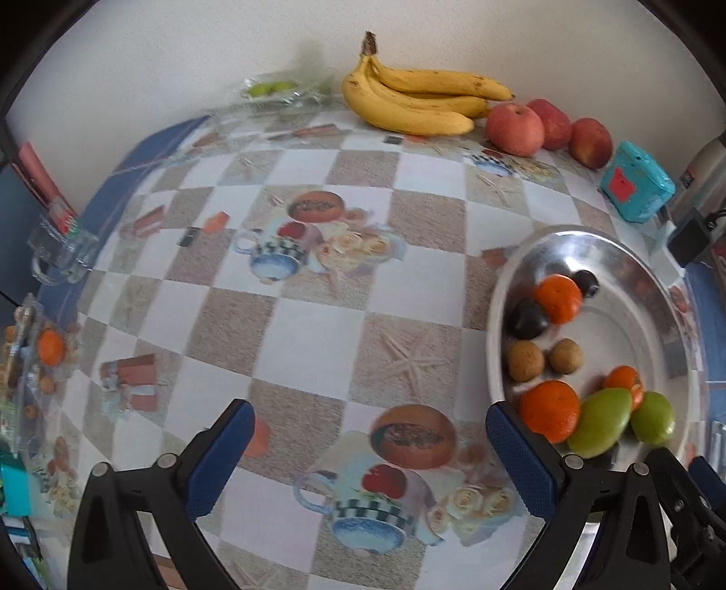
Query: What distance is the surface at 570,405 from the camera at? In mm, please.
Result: 126 millimeters or so.
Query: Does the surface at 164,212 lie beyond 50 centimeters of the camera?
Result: no
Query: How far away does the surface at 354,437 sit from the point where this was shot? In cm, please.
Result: About 15.8 centimeters.
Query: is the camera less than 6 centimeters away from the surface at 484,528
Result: no
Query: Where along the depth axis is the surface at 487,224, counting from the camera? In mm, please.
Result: Around 217 millimeters.
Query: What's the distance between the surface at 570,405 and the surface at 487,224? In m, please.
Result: Close to 0.161 meters.
